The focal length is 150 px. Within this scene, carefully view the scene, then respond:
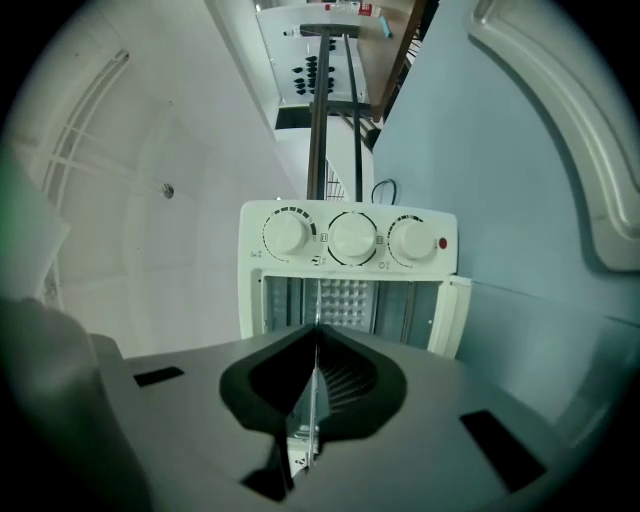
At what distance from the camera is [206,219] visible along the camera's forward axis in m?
2.580

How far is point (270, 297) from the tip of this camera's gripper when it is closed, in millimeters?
80

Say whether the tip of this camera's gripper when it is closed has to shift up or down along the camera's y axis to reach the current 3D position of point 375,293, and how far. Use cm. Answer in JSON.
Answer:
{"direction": "down", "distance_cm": 4.7}

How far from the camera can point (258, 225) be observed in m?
0.141

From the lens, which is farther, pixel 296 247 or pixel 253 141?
pixel 253 141

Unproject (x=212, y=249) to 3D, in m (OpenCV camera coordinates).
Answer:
(-2.334, -0.097, 2.798)

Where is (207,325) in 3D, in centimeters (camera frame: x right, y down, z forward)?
(-238.3, 148.8, 251.7)

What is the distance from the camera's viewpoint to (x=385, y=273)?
0.467 ft

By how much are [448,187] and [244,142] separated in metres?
3.615

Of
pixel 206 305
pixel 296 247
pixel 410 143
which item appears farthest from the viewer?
pixel 206 305

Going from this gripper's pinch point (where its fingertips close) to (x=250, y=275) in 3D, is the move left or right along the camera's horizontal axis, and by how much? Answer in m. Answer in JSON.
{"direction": "left", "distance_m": 0.066}

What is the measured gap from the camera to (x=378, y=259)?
13.9cm

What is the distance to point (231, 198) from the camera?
319.2 centimetres

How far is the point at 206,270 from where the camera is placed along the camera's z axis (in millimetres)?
2644

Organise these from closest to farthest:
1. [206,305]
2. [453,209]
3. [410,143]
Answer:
[453,209] → [410,143] → [206,305]

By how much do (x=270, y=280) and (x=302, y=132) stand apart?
397.7cm

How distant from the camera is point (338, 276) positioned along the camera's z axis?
0.146m

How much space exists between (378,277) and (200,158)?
3707 mm

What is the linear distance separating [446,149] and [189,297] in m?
3.474

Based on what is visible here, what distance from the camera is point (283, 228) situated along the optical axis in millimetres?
134

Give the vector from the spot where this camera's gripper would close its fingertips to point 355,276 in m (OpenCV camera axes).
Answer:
(0.040, -0.031, 0.038)

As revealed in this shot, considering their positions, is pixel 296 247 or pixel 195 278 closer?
pixel 296 247

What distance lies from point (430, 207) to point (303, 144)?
3.861 meters

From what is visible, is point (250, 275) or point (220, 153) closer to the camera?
point (250, 275)

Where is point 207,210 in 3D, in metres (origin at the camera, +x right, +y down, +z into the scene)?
(-2.339, -0.890, 2.581)

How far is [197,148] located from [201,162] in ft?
0.964

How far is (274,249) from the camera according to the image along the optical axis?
5.46 inches
